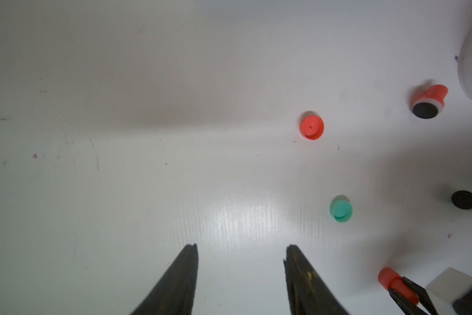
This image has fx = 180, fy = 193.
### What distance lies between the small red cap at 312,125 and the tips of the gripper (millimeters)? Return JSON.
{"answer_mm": 163}

